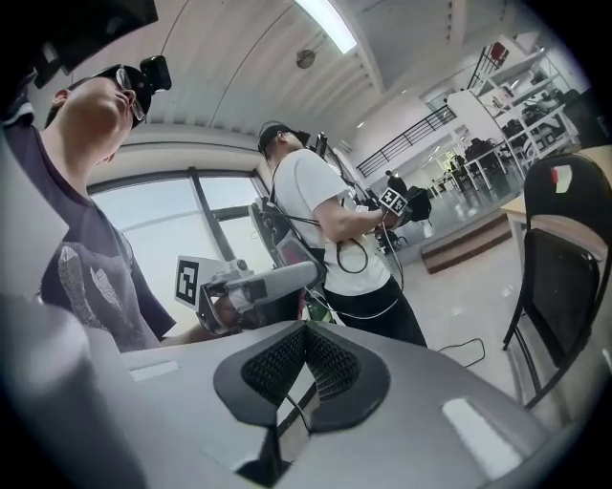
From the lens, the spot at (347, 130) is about 2.10 m away.
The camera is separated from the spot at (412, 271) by 1.93 m.
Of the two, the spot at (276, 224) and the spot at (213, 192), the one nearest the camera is the spot at (276, 224).
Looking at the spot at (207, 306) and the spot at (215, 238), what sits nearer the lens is the spot at (207, 306).
